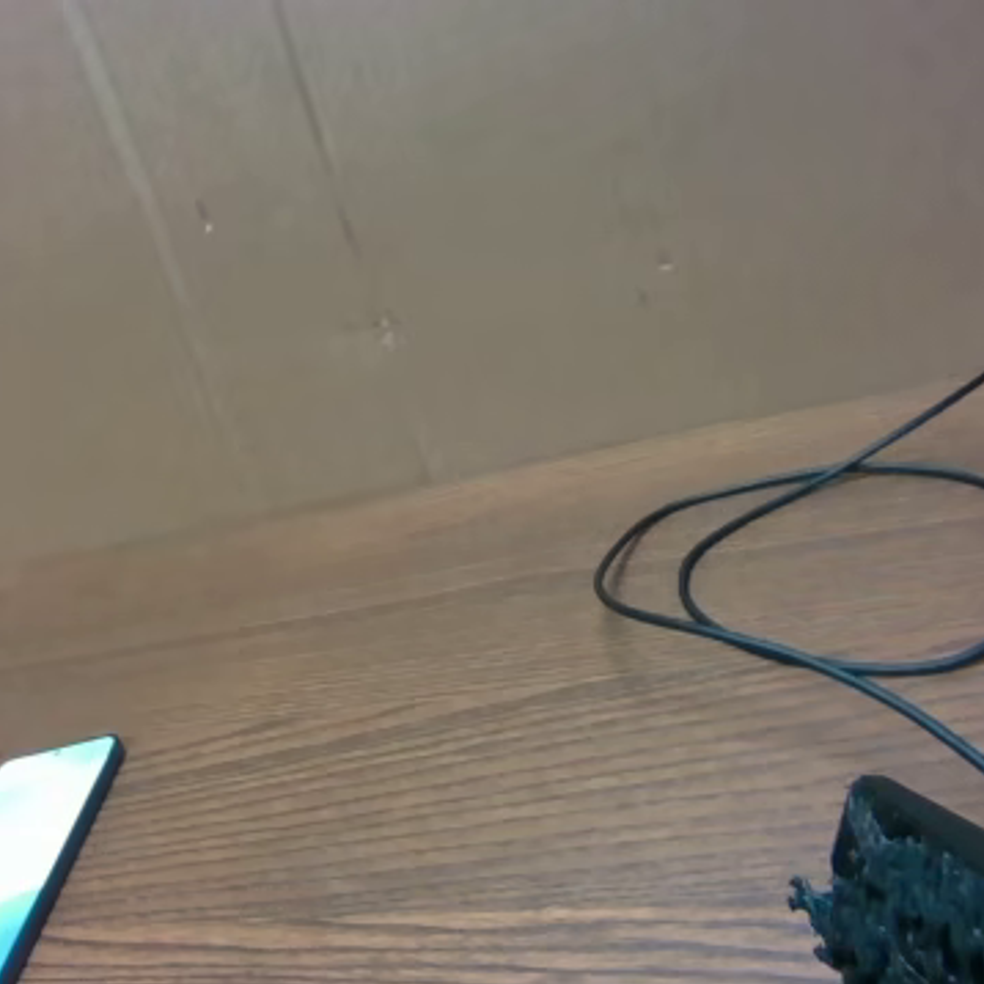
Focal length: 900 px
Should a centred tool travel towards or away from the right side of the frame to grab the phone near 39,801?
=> Away from
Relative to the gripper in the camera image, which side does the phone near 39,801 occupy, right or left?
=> Left
